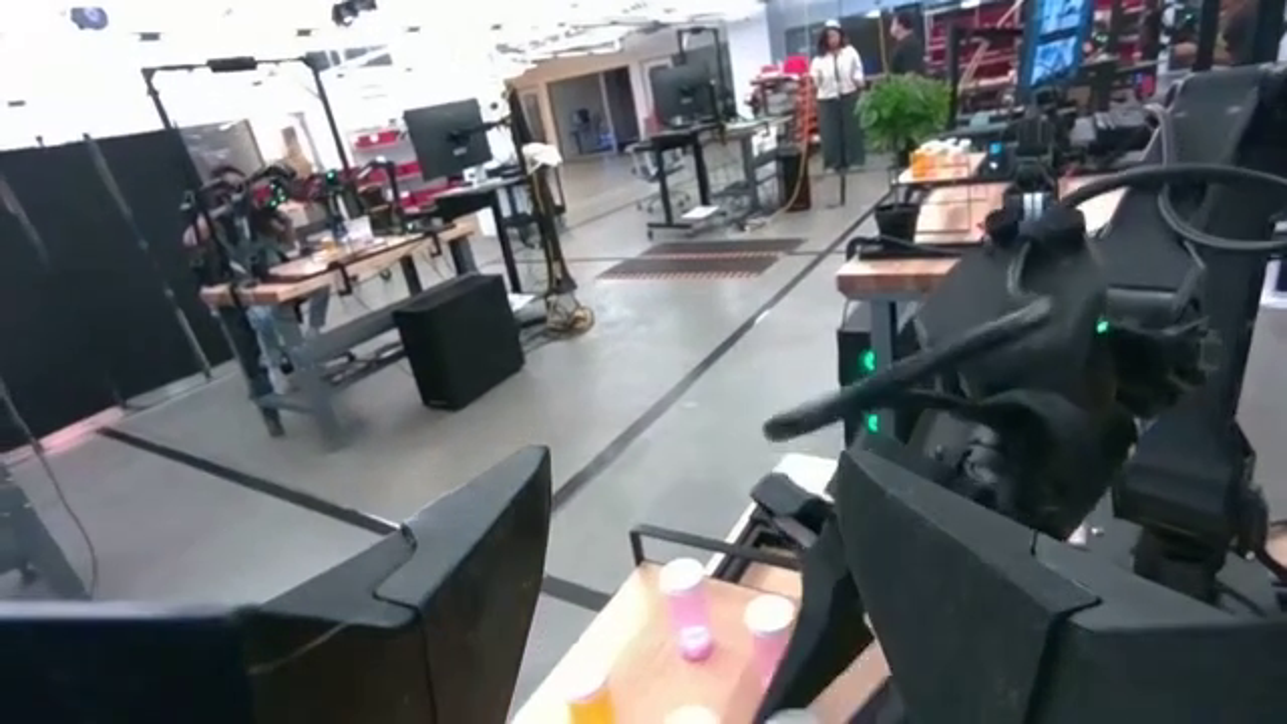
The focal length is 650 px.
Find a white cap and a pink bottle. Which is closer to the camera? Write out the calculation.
White cap: pixel (771, 612), depth: about 35.7 cm
Pink bottle: pixel (680, 572), depth: about 40.8 cm
Comparison: 35.7 < 40.8
Closer to the camera: white cap
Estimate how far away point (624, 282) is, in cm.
488.5
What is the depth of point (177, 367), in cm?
420.3
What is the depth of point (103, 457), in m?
3.569
